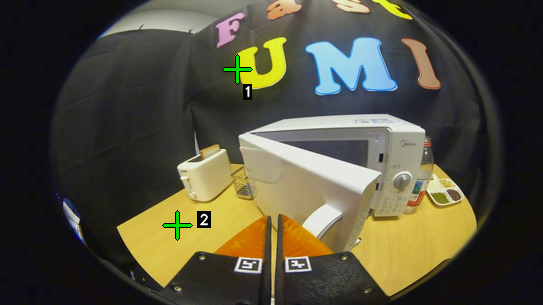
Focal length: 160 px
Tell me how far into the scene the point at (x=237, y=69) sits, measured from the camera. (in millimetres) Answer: 735 millimeters
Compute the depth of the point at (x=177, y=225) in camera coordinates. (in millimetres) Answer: 380 millimeters
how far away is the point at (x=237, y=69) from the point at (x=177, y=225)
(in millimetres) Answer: 875 millimeters
